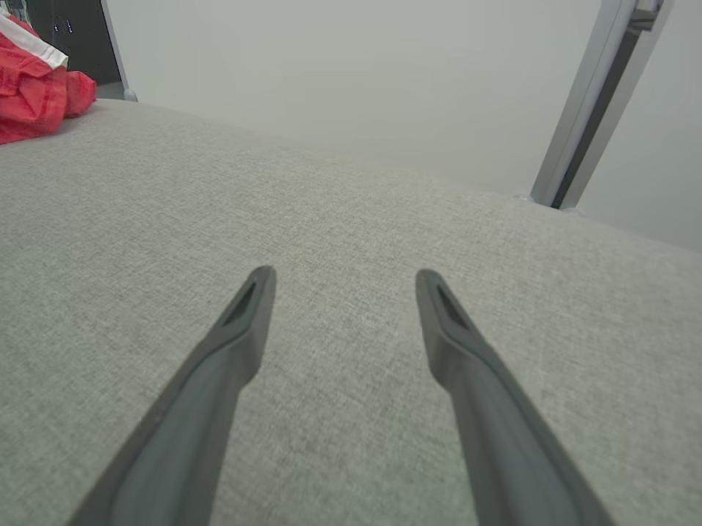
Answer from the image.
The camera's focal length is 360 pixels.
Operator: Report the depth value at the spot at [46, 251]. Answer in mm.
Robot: 173
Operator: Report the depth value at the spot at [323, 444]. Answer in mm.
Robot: 108
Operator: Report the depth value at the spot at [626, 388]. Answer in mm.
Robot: 131
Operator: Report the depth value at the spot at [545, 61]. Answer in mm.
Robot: 444
